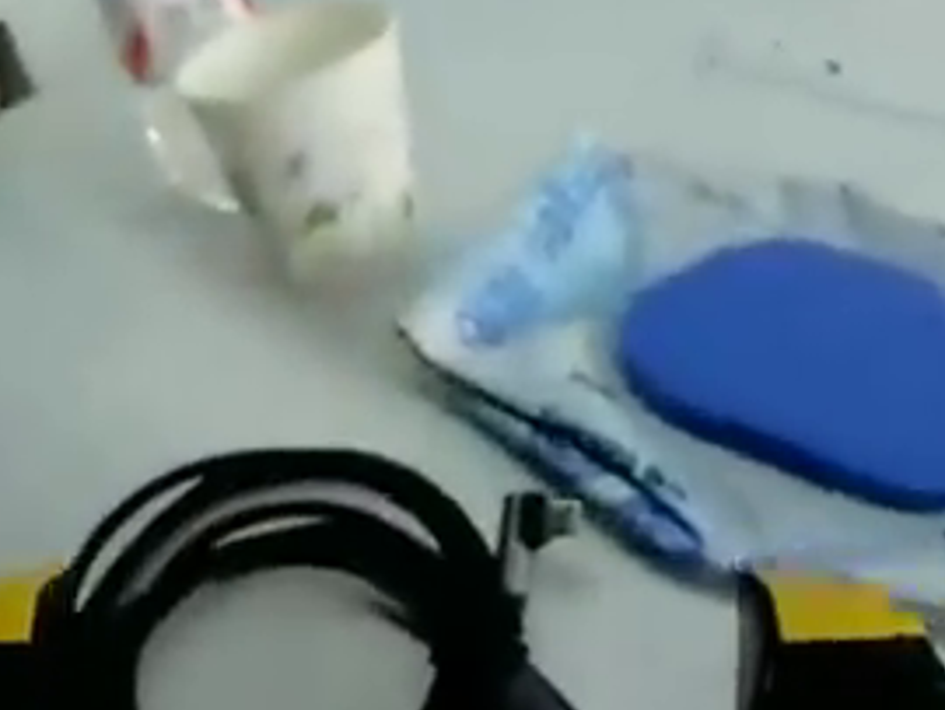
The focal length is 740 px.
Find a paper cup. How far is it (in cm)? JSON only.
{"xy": [295, 99], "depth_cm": 19.4}
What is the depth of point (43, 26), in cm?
161.8
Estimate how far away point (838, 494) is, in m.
0.141
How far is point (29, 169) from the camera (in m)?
0.400
